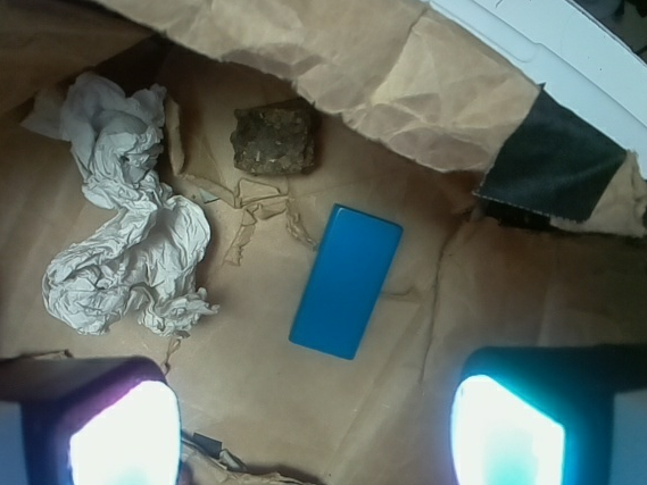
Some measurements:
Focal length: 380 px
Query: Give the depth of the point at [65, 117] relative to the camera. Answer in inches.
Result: 4.7 inches
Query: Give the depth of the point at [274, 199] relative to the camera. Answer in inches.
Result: 6.7 inches
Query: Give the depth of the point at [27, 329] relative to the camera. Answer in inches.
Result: 6.1 inches
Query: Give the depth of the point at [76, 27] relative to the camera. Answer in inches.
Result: 3.3 inches
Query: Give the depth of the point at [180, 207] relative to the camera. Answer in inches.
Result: 6.0 inches
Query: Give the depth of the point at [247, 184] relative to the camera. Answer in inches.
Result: 6.6 inches
